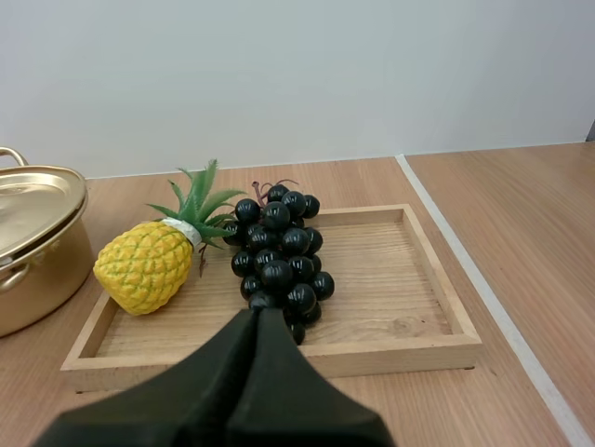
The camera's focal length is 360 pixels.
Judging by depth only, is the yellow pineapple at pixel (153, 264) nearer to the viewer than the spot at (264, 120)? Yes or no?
Yes
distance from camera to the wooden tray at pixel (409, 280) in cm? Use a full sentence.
From the viewpoint of this photo, the wooden tray at pixel (409, 280) is 28.7 cm away.
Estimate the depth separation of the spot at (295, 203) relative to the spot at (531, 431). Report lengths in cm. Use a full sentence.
In this image, the spot at (295, 203) is behind the spot at (531, 431) by roughly 8.3 cm.
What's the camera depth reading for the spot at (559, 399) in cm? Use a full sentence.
The camera is separated from the spot at (559, 399) by 21.3 cm.
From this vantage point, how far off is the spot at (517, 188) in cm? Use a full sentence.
The range from the camera to the spot at (517, 188) is 40.2 cm.
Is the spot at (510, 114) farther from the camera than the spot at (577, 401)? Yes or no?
Yes
